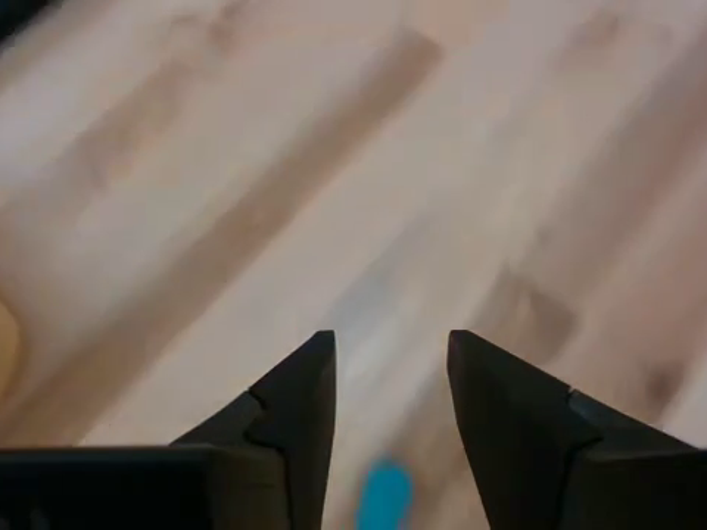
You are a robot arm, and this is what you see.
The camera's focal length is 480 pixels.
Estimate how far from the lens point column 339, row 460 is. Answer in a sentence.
It's 19.1 centimeters away.
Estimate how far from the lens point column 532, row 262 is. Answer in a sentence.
It's 21.3 centimeters away.
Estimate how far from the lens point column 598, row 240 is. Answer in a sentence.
It's 21.3 centimeters away.
